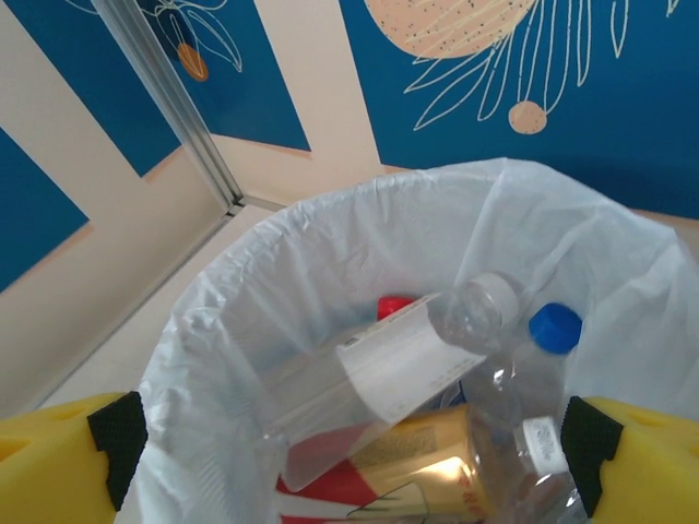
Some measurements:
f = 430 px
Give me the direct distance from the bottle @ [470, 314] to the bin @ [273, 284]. About 15.0 cm.
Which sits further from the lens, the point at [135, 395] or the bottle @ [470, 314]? The bottle @ [470, 314].
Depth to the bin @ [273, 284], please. About 29.5 cm.
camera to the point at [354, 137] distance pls About 56.2 cm.
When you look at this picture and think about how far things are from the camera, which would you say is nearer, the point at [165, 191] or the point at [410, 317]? The point at [410, 317].
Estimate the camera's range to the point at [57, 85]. About 59.9 cm.
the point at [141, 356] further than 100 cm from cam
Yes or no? No.
